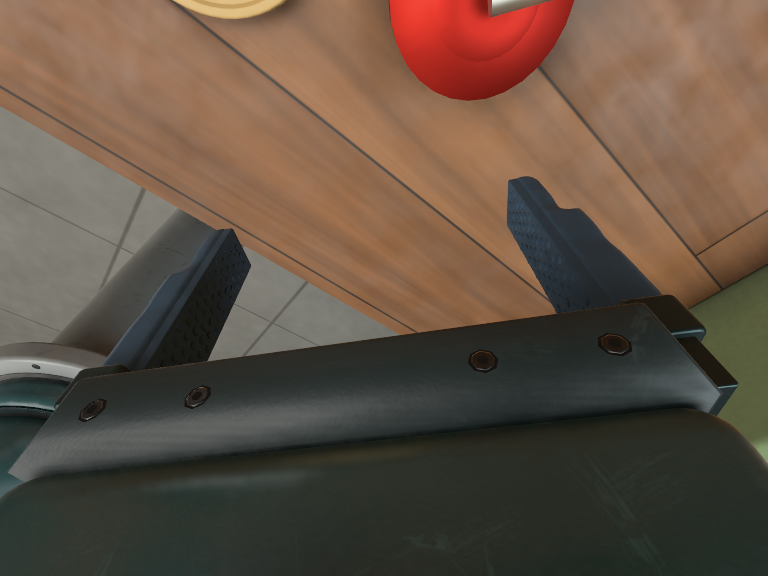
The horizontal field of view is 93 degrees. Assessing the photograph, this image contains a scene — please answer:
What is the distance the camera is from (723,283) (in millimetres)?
367

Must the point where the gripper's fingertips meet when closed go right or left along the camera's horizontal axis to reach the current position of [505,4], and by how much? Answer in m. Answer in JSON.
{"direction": "right", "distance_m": 0.066}

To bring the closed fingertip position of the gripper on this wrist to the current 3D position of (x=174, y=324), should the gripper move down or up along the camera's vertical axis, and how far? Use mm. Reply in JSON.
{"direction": "down", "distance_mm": 36}

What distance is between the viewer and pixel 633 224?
12.71 inches

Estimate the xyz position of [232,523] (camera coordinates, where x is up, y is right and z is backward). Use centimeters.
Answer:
(-3.0, -1.9, -4.7)

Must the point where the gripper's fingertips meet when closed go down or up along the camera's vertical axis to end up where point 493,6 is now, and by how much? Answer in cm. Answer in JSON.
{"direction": "up", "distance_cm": 11.4}

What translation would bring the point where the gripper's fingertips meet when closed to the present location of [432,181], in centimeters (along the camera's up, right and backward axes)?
(6.1, 4.5, -14.5)

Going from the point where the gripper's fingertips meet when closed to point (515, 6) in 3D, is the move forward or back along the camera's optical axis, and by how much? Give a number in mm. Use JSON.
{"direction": "forward", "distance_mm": 30}

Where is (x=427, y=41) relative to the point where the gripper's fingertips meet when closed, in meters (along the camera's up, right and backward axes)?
(0.110, 0.030, -0.050)

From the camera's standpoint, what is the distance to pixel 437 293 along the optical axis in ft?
1.212

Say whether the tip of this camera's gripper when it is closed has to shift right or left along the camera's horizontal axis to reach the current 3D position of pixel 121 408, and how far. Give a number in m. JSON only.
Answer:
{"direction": "left", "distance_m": 0.042}

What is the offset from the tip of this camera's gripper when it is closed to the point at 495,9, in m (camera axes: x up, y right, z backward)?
(0.113, 0.061, -0.031)

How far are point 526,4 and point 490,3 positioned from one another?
0.018 m

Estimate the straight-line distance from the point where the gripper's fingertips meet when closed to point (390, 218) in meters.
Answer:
0.169

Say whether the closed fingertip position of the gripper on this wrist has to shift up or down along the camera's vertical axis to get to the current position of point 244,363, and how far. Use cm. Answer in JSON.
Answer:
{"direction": "down", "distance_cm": 4.0}

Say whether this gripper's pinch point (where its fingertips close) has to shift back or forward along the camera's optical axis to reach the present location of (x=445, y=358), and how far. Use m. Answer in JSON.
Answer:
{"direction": "back", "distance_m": 0.089}

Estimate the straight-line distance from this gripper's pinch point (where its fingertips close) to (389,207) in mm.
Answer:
165

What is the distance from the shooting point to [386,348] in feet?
0.216
